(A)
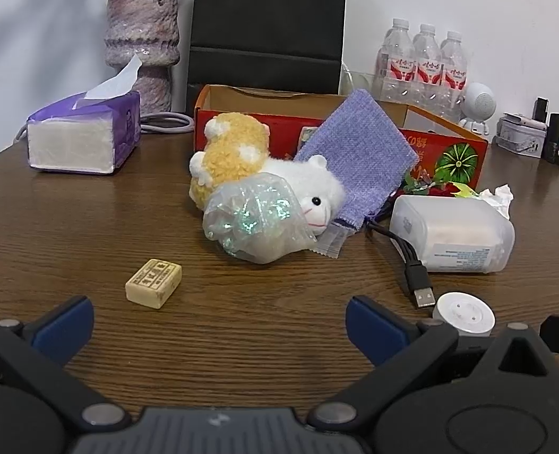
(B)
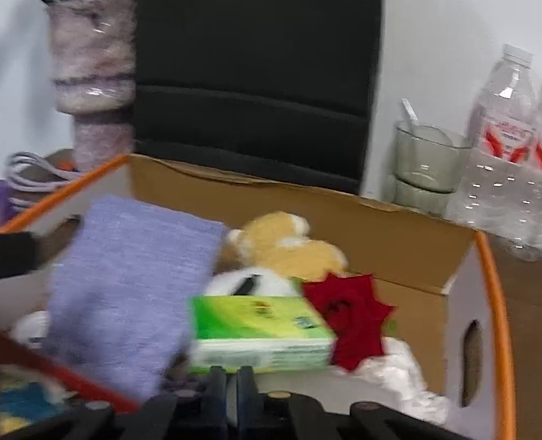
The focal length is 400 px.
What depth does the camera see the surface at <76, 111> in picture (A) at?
Around 14 in.
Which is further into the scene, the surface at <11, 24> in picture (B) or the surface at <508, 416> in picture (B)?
The surface at <11, 24> in picture (B), by depth.
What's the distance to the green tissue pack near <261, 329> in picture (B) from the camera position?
Looks like 7 in.
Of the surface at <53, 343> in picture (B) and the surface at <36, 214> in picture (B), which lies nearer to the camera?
It looks like the surface at <53, 343> in picture (B) is nearer.
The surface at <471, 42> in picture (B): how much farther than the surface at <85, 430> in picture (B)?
by 12 in
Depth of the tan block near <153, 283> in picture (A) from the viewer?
8 in or so.
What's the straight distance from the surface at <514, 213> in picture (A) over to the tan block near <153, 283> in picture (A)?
Looks like 16 in.
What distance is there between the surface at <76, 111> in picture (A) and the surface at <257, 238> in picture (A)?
Best guess: 10 in.
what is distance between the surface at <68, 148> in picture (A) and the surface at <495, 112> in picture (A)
I get 35 in.
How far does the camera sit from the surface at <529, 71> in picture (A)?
Somewhere near 31 in.
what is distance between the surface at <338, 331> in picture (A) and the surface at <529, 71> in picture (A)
Best guess: 36 in.
